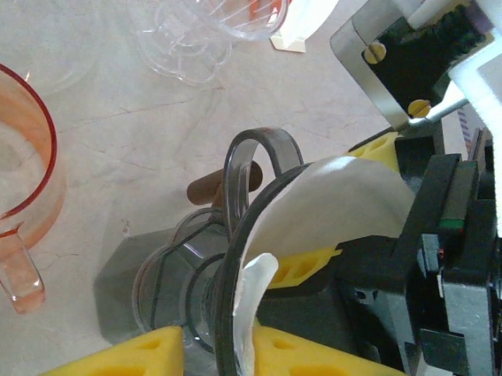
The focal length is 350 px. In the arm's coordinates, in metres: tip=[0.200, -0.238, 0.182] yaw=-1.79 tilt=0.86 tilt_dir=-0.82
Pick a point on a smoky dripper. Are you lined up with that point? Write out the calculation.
Smoky dripper: at (167, 282)
Where the gripper would land if lowered straight down: (216, 345)
Offset right in the image ≈ 0.018 m (measured in the arm's xy plane; from this camera angle, the point appears left of the landing spot)
Offset up in the image ≈ 0.018 m
Image right, in the arm's axes = (cos(yaw), sin(yaw)) = (cos(-1.79), sin(-1.79)) = (-0.217, -0.976)
Image up, in the arm's axes = (-sin(yaw), cos(yaw)) = (0.976, -0.217)
Move = offset right · image right + offset up · image up = 0.018 · (-0.217, -0.976) + 0.018 · (0.976, -0.217) = (0.014, -0.021) m
Goal = tip + move = (0.200, -0.238) + (0.014, -0.021) = (0.214, -0.259) m
Distance to move = √(0.014² + (-0.021)²) = 0.025 m
Lined up (within 0.02 m)? 0.025 ≥ 0.02, so no
